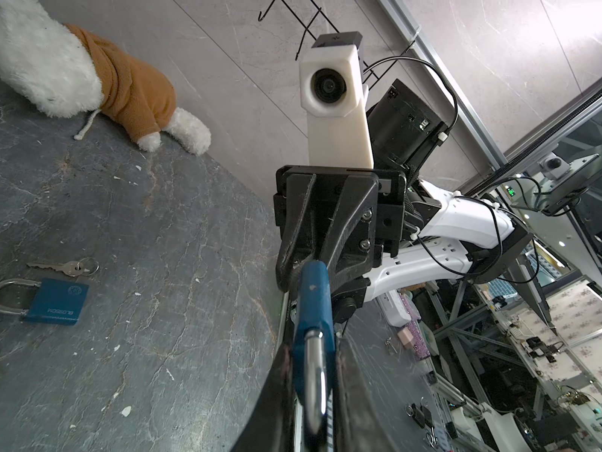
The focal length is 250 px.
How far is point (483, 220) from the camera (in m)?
0.361
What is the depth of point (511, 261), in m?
0.394
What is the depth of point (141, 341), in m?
0.273
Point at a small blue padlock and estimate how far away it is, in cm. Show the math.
Position in the image: (58, 300)
Edge pixels: (34, 321), (38, 281)
Apparent span = √((38 − 34)² + (321 − 281)²) = 40 px
Actual span ≈ 3.5 cm
Depth = focal length × actual span ÷ apparent span = 250 × 3.5 ÷ 40 = 21.9 cm
